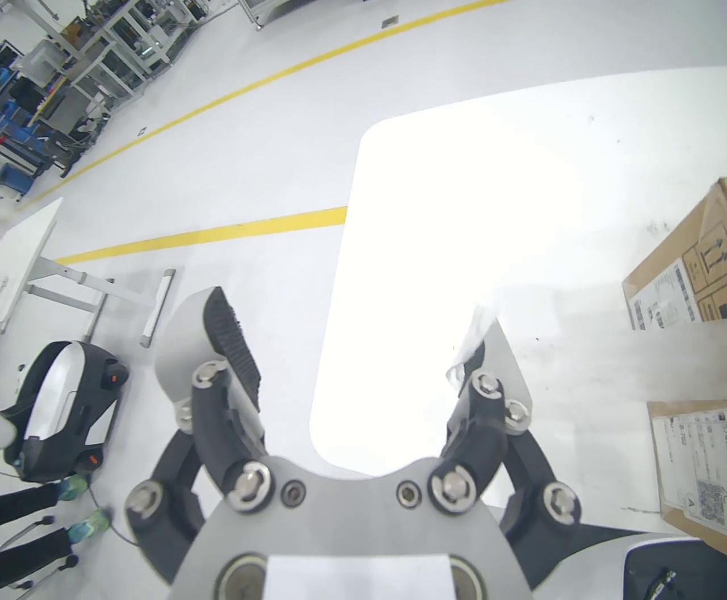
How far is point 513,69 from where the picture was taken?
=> Depth: 121.0 centimeters.
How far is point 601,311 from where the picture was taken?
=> Depth: 28.2 centimeters.
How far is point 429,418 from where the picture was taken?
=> Depth: 31.3 centimeters.
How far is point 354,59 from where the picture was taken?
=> Depth: 169.3 centimeters.
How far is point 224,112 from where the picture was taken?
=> Depth: 208.9 centimeters.
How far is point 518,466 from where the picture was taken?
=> Depth: 7.7 centimeters.
